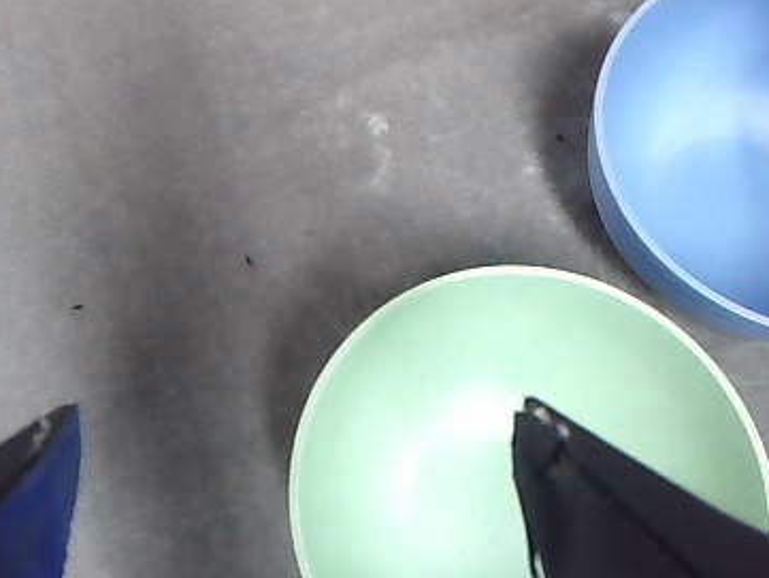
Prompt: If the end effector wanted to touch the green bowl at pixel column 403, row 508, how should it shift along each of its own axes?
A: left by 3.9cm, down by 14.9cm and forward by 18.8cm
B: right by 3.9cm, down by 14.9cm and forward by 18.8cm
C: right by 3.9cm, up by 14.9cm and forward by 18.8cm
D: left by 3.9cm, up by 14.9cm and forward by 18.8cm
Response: B

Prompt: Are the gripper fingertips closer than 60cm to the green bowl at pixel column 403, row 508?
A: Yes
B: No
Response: A

